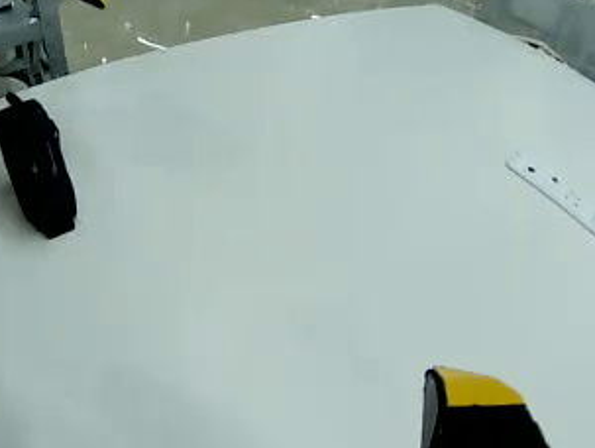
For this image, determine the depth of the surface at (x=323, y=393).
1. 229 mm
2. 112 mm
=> 1
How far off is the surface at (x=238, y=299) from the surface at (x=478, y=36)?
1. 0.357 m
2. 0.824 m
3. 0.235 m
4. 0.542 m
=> 2
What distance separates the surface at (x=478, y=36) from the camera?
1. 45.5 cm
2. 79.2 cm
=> 2
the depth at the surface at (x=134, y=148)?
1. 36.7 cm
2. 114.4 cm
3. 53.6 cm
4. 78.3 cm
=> 1
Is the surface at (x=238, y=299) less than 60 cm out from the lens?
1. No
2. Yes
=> 2
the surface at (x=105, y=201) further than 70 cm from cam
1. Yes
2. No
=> 2
